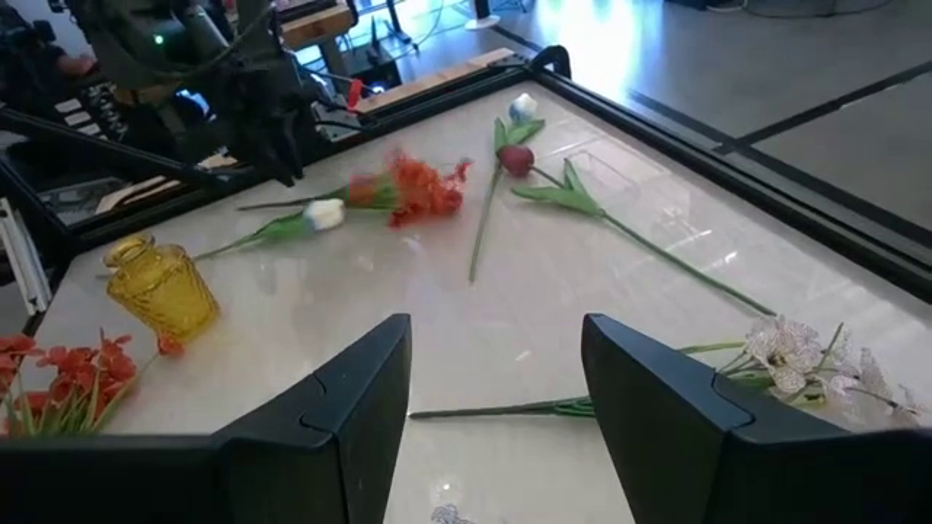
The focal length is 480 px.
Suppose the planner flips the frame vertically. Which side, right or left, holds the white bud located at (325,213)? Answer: Left.
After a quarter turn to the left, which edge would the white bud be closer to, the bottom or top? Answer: Bottom.
